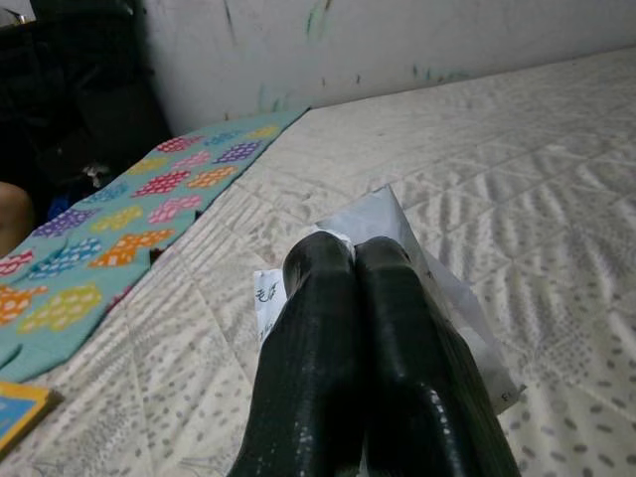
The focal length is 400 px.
camera-to-small white paper scrap near x=453, y=298 distance:
13 cm.
the surface at x=590, y=58 distance to camera:
107 cm.
camera depth of the surface at x=463, y=158:
71 cm.
depth at the surface at x=531, y=107:
86 cm.
the surface at x=75, y=358 depth estimate:
49 cm.
larger camera distance the surface at x=251, y=232 or the surface at x=157, y=213:
The surface at x=157, y=213.
measured depth of the surface at x=194, y=352:
44 cm.
